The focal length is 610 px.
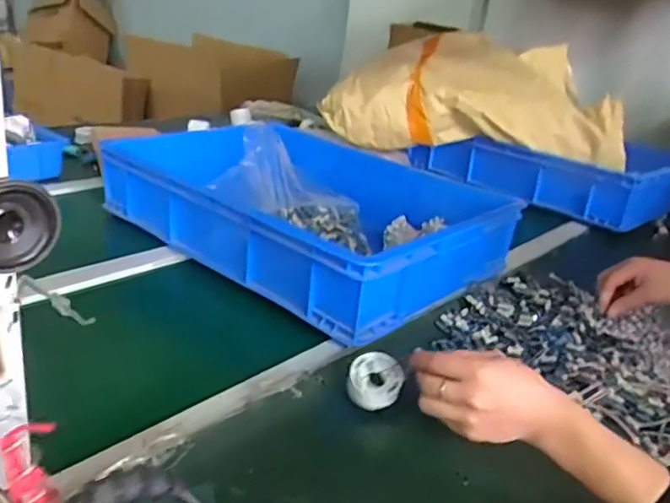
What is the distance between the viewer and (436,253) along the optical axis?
793 mm

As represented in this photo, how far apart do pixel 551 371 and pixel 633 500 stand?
239 millimetres

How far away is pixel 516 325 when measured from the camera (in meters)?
0.823

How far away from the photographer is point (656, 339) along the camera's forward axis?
83.4 cm

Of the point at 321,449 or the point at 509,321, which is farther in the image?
the point at 509,321

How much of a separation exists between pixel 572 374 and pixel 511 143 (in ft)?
2.435

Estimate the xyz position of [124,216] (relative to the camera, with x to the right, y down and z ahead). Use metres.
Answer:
(-0.350, -0.058, 1.010)

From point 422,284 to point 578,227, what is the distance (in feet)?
1.420

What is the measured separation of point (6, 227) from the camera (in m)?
0.348

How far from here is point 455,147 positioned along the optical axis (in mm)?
1474

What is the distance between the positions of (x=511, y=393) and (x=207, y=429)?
0.284 metres

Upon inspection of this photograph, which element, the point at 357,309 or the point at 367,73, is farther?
the point at 367,73

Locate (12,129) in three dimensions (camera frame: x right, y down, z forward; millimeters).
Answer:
(-610, -230, 1148)

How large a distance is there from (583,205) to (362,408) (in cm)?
85.0

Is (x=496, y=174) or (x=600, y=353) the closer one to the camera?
(x=600, y=353)

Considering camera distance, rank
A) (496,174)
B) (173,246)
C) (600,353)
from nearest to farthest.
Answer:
(600,353), (173,246), (496,174)

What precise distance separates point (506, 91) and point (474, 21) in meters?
0.785

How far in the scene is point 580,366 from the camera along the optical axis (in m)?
0.733

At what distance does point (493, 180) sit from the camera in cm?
143.7

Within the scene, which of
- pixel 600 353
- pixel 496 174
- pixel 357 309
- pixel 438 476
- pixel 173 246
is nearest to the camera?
pixel 438 476

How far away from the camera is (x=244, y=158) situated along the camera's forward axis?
1.019 meters

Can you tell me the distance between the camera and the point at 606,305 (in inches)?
33.63

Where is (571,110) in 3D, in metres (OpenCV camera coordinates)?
(0.532, -0.318, 1.367)
